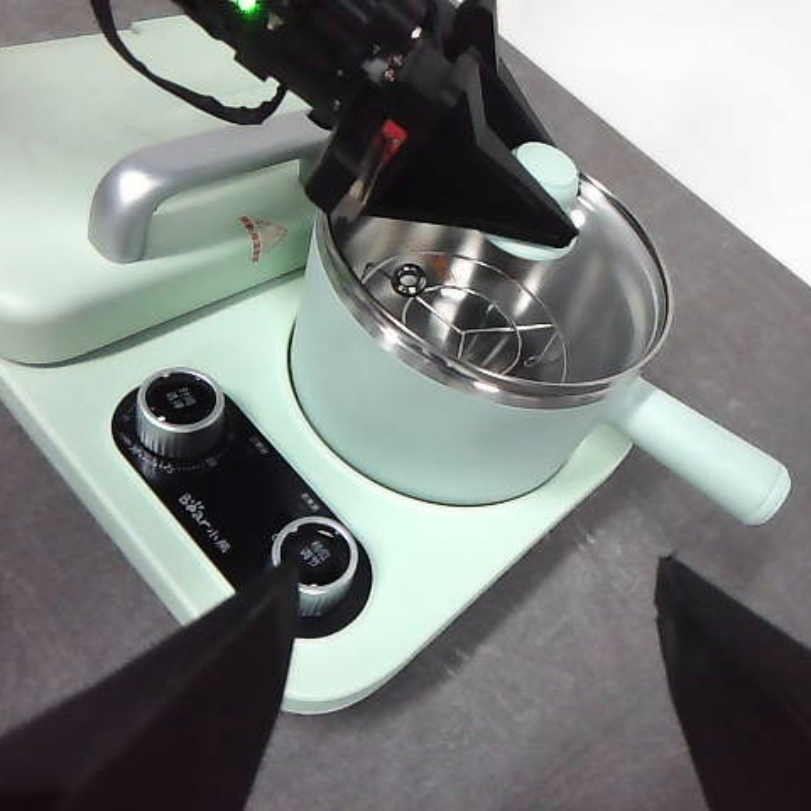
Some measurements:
Q1. What's the gripper-frame vertical offset between the gripper's line and the lid @ (598, 254)?
A1. The gripper-frame vertical offset from the gripper line to the lid @ (598, 254) comes out to 0.008 m up.

Q2. Say whether the lid @ (598, 254) is left of the gripper. (Y/N)
A2. N

Q3. Robot self-check: advance 0.076 m in gripper direction; still short of the small steamer @ (431, 414)? (Y/N)
A3. Y

Q4. how far left or right do the fingers have to go to be in line with the small steamer @ (431, 414)
A4. The sideways correction needed to align the end effector with the small steamer @ (431, 414) is 0.018 m left.

Q5. Depth of the lid @ (598, 254) from the viewer?
A5. In this image, the depth of the lid @ (598, 254) is roughly 0.356 m.

